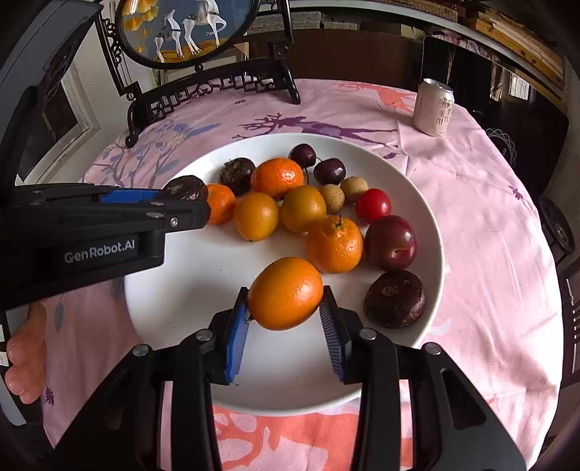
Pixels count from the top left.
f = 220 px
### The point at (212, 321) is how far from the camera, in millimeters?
90 millimeters.

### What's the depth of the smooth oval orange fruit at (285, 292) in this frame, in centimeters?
10.0 centimeters.

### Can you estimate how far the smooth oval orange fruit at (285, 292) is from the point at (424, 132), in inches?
13.9 inches.

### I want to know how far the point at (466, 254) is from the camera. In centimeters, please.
15.8 centimeters.

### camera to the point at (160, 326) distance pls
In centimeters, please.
13.3 centimeters.

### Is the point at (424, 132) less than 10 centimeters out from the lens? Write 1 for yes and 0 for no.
0

